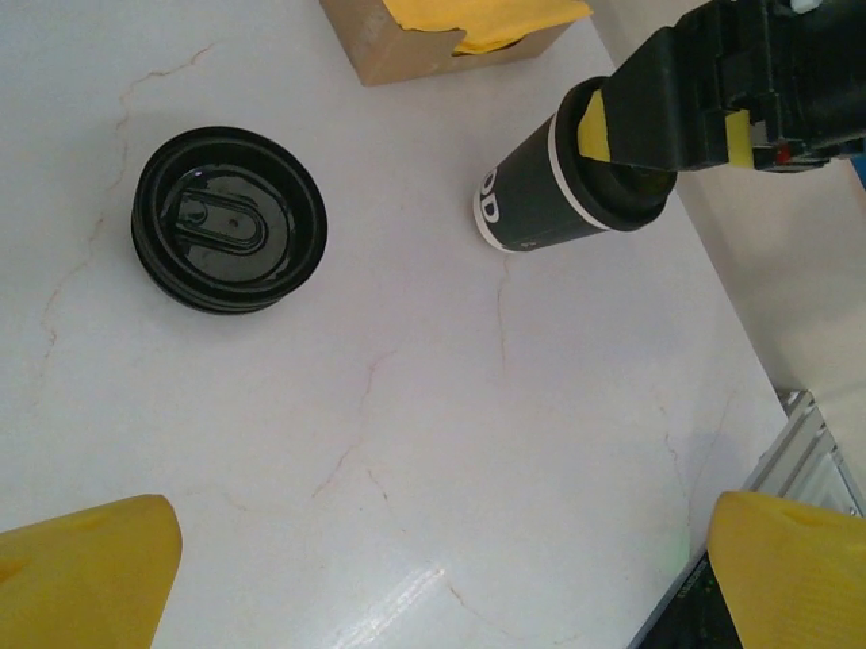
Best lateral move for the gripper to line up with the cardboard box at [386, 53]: left.
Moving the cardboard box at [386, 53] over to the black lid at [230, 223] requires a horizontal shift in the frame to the left.
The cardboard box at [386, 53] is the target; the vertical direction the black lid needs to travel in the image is up.
